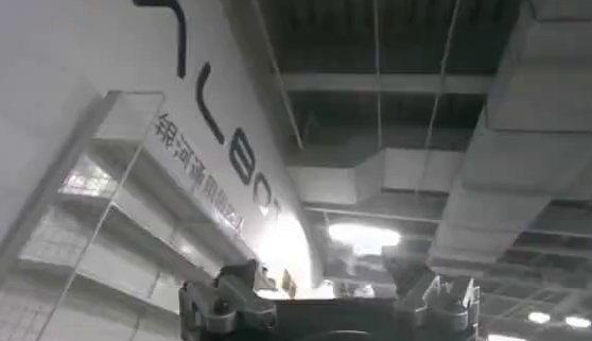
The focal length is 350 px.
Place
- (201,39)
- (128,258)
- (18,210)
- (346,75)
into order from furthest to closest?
(346,75), (201,39), (128,258), (18,210)

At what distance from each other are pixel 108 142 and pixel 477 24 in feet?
12.578

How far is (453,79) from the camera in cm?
373.0

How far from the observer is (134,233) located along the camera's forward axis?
2044mm

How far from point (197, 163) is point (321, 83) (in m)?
2.101

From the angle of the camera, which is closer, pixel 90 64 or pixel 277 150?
pixel 90 64

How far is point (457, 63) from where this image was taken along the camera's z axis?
12.164ft

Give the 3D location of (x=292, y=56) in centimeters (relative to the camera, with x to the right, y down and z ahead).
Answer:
(-4.5, -146.9, 462.9)

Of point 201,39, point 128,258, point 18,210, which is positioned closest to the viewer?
point 18,210

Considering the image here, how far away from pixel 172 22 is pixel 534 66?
2.724 meters

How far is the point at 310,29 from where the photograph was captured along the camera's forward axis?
453.8cm

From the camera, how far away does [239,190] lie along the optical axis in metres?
3.970

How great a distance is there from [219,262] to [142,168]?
1650mm

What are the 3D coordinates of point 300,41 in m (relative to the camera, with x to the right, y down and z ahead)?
(0.066, -1.686, 4.695)

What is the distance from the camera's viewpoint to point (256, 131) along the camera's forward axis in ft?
14.328

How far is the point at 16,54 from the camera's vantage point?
1625 millimetres

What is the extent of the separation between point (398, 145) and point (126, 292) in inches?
162.40

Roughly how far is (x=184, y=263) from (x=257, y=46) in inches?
110.95

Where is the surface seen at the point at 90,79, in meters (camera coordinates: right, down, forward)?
(-1.139, -0.504, 2.002)

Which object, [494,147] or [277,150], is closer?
[494,147]

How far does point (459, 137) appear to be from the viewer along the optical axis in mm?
4678

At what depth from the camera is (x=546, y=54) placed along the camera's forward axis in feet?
8.087

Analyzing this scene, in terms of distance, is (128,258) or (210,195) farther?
(210,195)
